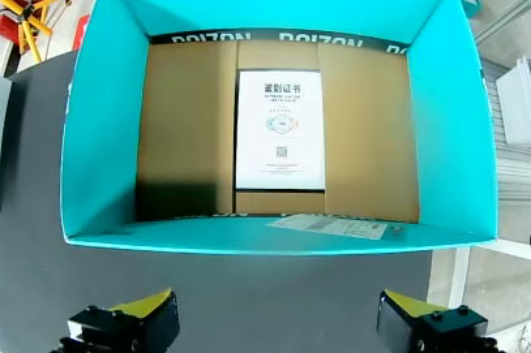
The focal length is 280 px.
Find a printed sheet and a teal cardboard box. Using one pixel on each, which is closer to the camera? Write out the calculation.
Printed sheet: at (282, 128), depth ≈ 34.8 cm
Teal cardboard box: at (111, 125), depth ≈ 26.8 cm
Depths: 26.8 < 34.8
Closer to the camera: teal cardboard box
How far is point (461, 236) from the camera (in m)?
0.223
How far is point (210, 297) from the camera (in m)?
0.350
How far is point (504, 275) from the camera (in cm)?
83.9
